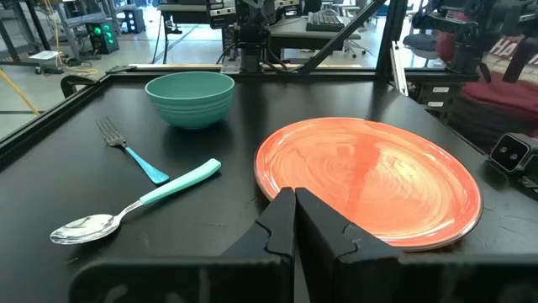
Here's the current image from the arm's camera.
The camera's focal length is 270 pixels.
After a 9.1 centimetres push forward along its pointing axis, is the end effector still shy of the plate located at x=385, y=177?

Yes.

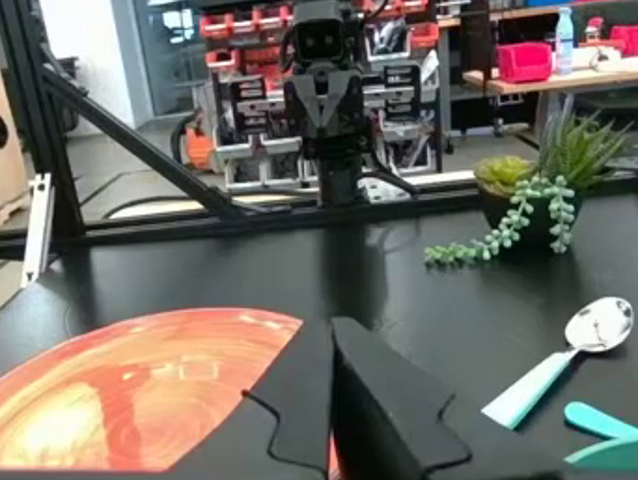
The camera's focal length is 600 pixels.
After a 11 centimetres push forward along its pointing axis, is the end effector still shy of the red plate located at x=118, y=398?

Yes.

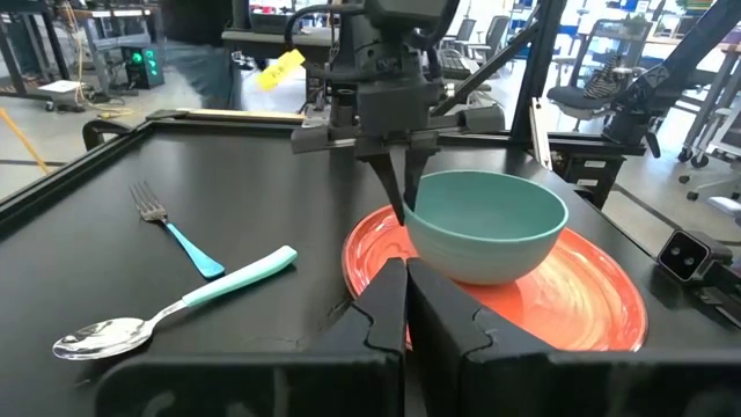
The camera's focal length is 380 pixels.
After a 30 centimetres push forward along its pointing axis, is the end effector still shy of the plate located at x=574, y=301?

No.

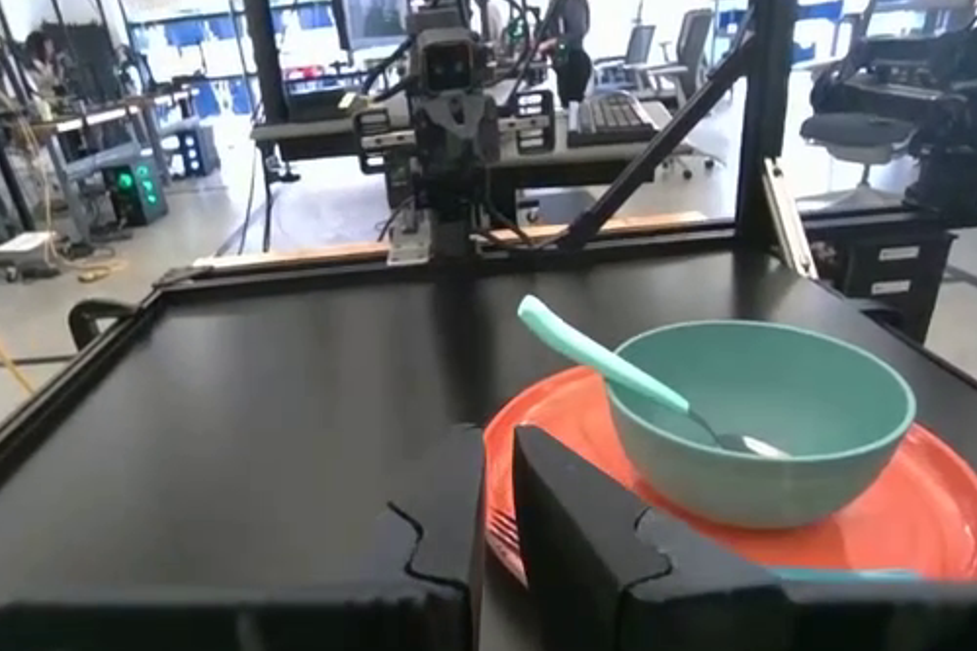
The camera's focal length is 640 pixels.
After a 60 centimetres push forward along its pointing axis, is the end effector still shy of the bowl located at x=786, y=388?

No.

